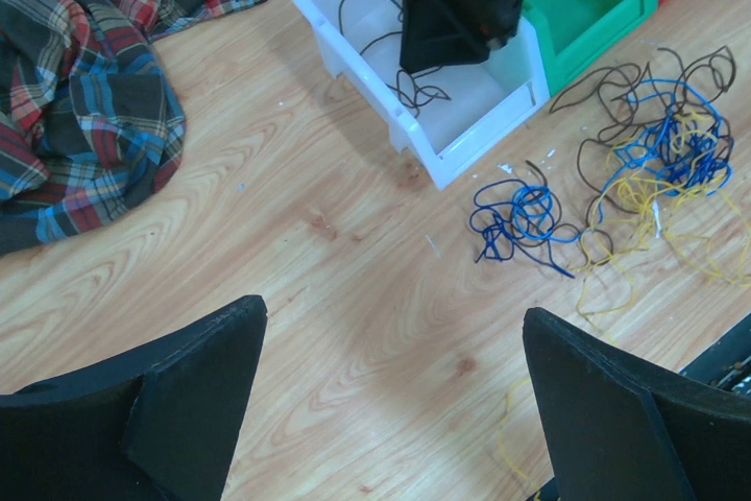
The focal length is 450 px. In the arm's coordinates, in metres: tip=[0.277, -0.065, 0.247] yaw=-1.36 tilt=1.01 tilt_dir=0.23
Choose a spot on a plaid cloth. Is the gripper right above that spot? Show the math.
Plaid cloth: pixel (49, 136)
Spot straight below the gripper: (405, 315)
Gap right in the picture ≈ -0.303 m
Gap up in the picture ≈ 0.144 m
Picture right, in the arm's axes = (cos(yaw), sin(yaw)) = (cos(-1.36), sin(-1.36)) = (0.209, -0.978)
Picture up, in the arm's axes = (-sin(yaw), cos(yaw)) = (0.978, 0.209)
Move = gap right * picture right + gap up * picture up = -0.303 * (0.209, -0.978) + 0.144 * (0.978, 0.209) = (0.078, 0.326) m
Target = tip + move = (0.277, -0.065) + (0.078, 0.326) = (0.355, 0.261) m
Length of the move = sqrt(0.078^2 + 0.326^2) = 0.335 m
Lined up (within 0.02 m)? 0.335 >= 0.02, so no
